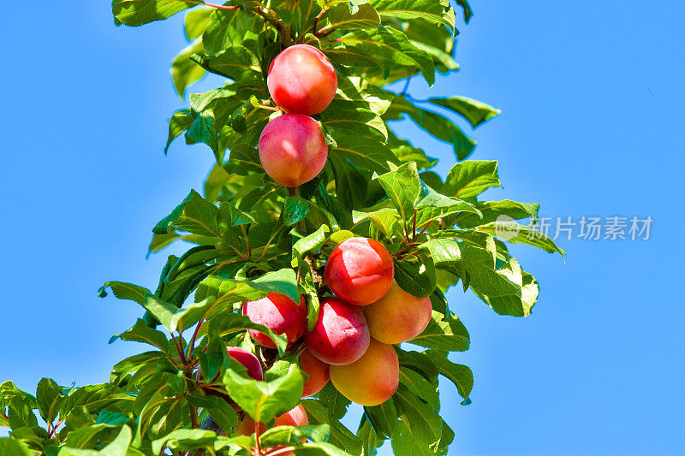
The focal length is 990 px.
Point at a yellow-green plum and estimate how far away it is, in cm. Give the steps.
Location: (369, 376)
Endpoints: (340, 392), (397, 359)
Size in pixels = sqrt((397 - 340)^2 + (392 - 359)^2) = 66 px
True size: about 3.7 cm
Distance = focal length * true size / size in pixels = 990 * 3.7 / 66 = 55.5 cm
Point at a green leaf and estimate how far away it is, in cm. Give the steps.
Location: (383, 51)
Endpoints: (324, 49), (432, 60)
Size in pixels = sqrt((432 - 324)^2 + (60 - 49)^2) = 109 px
True size: about 6.7 cm
Distance = focal length * true size / size in pixels = 990 * 6.7 / 109 = 60.9 cm
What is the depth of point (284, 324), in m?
0.517
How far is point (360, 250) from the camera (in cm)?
52.7
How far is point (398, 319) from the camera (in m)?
0.545
